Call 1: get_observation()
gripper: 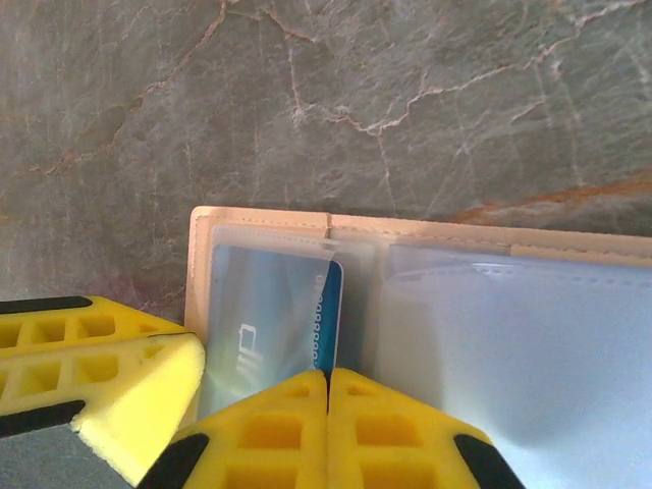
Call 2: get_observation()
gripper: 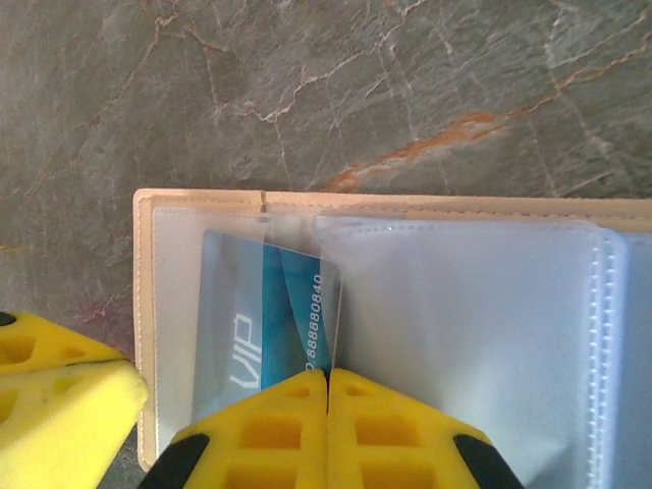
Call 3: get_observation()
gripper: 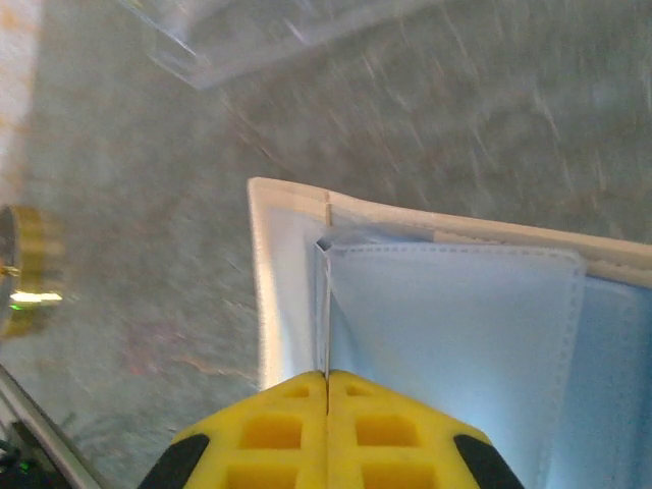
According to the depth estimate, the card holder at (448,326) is 13.1cm from the camera.
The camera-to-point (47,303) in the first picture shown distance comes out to 12.3cm.
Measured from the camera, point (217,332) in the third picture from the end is 12.6cm away.
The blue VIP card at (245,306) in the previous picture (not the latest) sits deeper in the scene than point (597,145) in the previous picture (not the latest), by 4.6cm.
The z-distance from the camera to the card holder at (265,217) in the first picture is 11.8cm.
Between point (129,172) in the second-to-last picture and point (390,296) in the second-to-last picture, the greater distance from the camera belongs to point (129,172) in the second-to-last picture.
